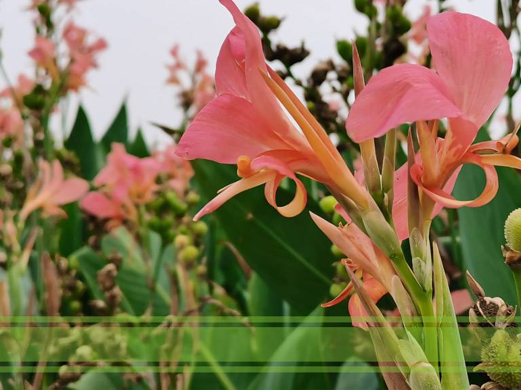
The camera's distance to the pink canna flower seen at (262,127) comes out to 328mm.
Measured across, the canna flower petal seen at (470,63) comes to 35mm.
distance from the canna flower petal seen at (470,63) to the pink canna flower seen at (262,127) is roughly 73mm
